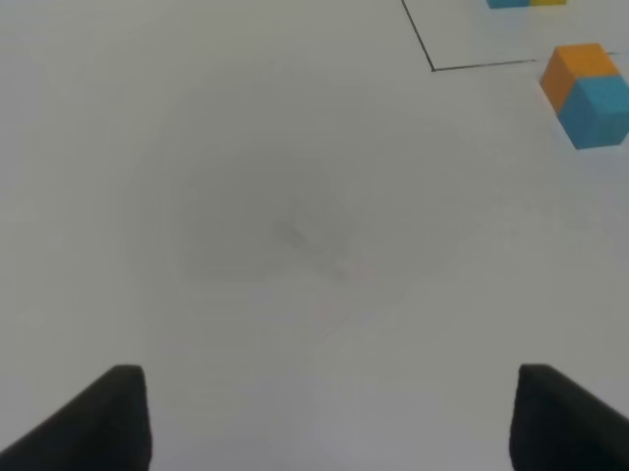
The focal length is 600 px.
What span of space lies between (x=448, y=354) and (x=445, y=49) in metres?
0.30

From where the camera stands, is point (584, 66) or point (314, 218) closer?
point (314, 218)

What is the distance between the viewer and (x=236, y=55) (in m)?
0.53

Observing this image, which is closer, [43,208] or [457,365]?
[457,365]

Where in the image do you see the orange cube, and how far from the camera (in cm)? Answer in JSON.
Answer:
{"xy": [580, 64], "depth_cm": 49.1}

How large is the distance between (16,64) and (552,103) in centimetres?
45.9

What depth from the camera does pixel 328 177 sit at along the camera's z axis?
45.9 centimetres

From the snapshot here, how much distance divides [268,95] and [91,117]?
5.67 inches

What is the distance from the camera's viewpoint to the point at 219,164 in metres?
0.46

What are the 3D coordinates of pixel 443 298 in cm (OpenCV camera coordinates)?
(8.8, 4.5, 40.3)

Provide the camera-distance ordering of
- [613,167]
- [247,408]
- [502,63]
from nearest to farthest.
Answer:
[247,408] → [613,167] → [502,63]

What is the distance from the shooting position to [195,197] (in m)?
0.44

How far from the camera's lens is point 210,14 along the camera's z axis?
56.4 centimetres

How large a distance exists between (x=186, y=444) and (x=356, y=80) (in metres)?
0.33

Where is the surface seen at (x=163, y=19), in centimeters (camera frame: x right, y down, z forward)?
(-13.8, -19.7, 55.7)

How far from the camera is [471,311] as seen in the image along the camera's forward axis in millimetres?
398

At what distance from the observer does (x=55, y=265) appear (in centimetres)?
40.7

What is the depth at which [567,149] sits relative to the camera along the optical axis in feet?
1.59
